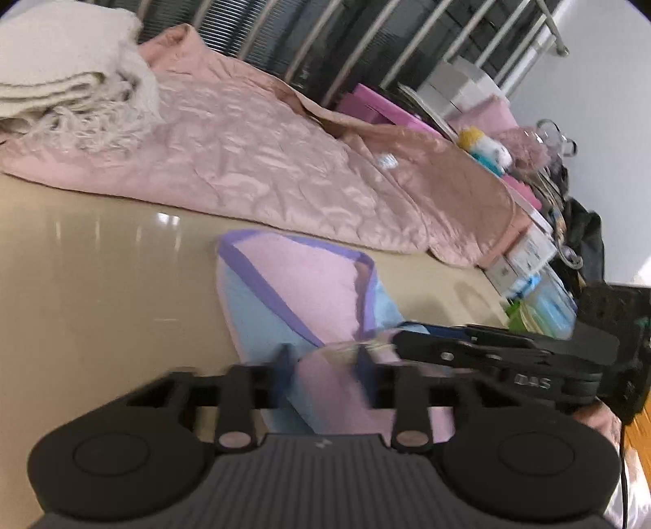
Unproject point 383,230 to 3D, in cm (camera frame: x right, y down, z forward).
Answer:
(7.1, -5.8, 36.3)

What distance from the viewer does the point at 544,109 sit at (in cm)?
80.6

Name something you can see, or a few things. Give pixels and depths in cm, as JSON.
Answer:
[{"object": "beige table", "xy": [101, 285], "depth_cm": 14.4}]

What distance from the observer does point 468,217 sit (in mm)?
481

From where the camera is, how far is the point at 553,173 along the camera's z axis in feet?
2.32

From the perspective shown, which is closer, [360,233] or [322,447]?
[322,447]

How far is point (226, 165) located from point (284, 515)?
1.004 ft

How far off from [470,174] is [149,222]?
1.634 ft

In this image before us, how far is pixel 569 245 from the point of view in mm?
639

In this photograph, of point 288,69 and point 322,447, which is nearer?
point 322,447

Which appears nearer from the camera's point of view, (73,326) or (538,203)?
(73,326)

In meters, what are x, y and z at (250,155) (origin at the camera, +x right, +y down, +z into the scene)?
(-0.088, -0.146, 0.335)

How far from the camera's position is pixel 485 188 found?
0.45 metres

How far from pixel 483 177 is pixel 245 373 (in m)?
0.51

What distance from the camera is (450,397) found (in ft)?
0.27

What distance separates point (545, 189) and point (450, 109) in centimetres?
34.1

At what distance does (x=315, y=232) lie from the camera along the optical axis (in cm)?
29.0

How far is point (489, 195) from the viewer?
44.3 centimetres
